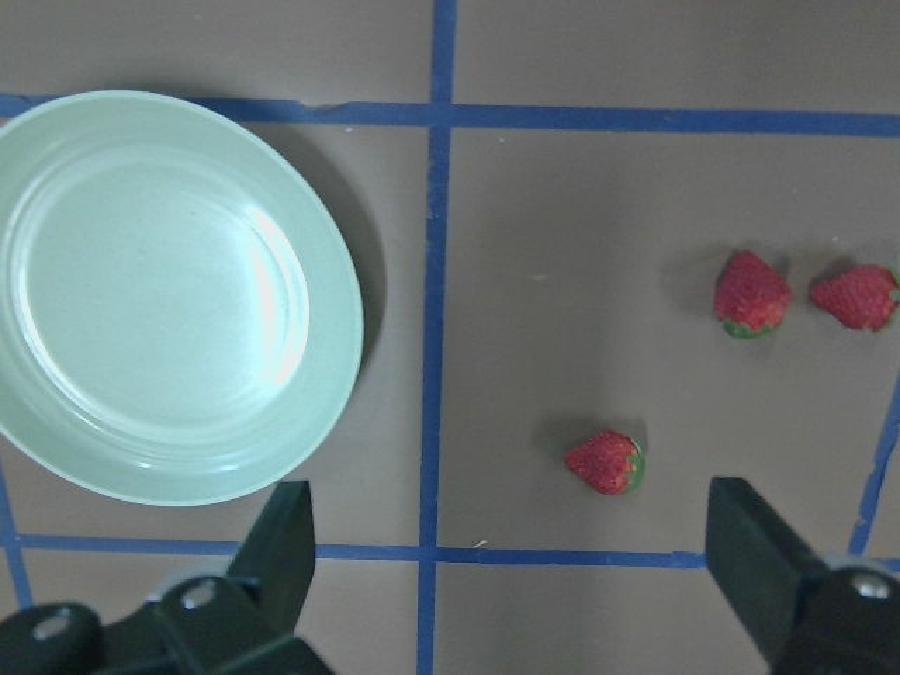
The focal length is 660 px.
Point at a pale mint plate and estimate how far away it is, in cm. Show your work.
Pixel: (183, 308)
Edge pixels: (181, 101), (181, 504)
Apparent size = 504 - 101 = 403 px
Physical size ~ 19.2 cm
Distance from the camera = focal length * physical size / apparent size = 660 * 19.2 / 403 = 31.4 cm
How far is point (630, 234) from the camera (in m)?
0.31
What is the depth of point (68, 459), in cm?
32.5
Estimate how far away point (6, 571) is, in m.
0.38
